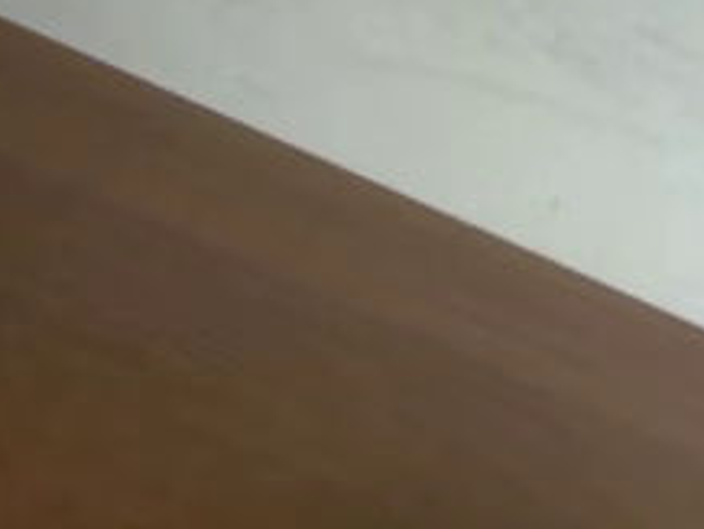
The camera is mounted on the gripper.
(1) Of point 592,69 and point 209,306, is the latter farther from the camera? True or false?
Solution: False.
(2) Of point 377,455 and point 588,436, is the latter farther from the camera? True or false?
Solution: True.
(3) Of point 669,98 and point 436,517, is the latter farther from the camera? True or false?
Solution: False.
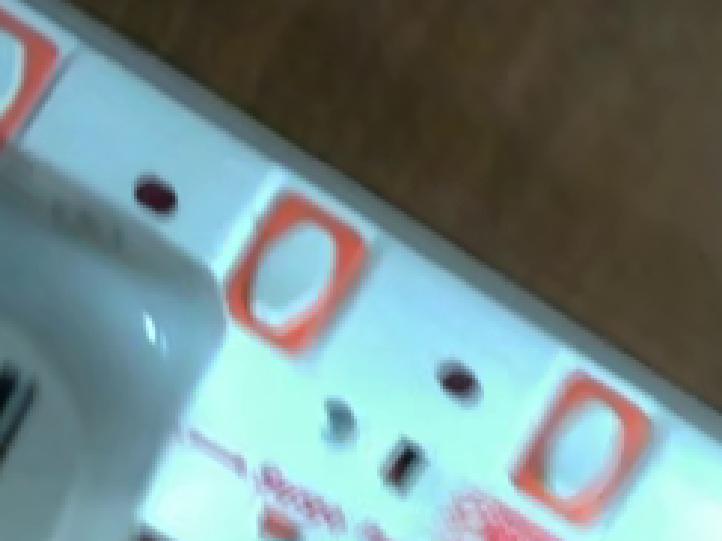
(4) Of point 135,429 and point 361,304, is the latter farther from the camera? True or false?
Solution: True.
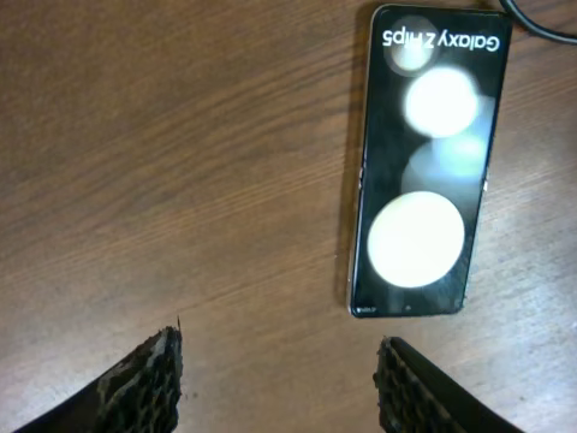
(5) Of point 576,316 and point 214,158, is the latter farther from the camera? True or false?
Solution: False.
